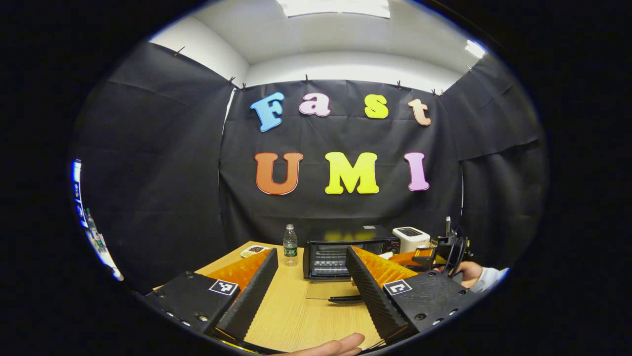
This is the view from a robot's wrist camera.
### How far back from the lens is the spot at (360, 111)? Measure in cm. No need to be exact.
96

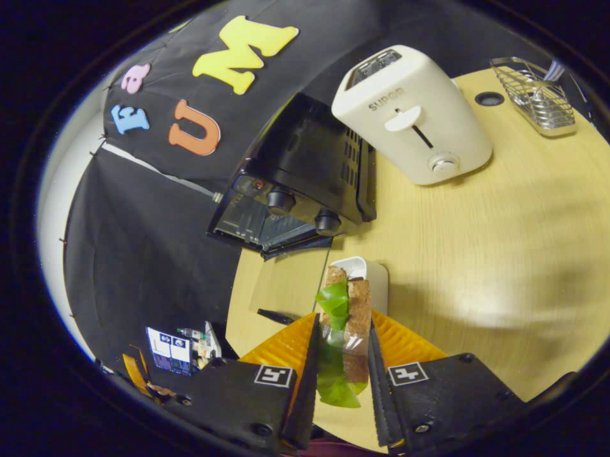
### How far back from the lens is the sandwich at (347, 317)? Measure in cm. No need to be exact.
11

